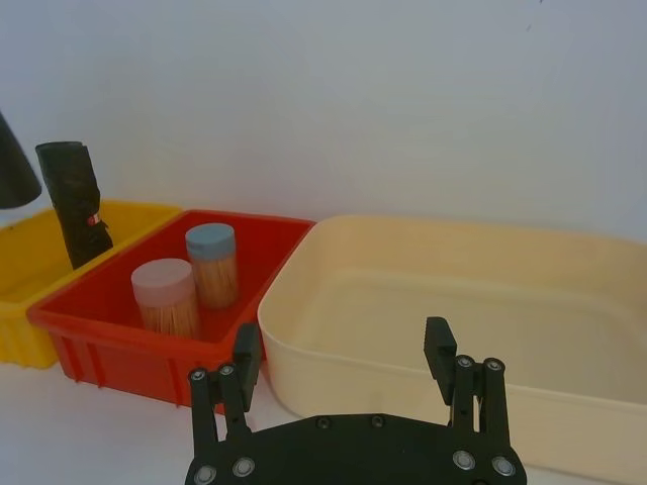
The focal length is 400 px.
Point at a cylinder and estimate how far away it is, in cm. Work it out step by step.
Location: (209, 241)
Endpoints: (209, 223), (215, 308)
Span in the image = sqrt((215 - 209)^2 + (308 - 223)^2) = 85 px
Real span: about 9.1 cm
Depth = focal length * real span / span in the image = 400 * 9.1 / 85 = 42.8 cm
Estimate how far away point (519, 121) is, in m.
0.454
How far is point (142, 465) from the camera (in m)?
0.272
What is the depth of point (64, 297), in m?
0.339
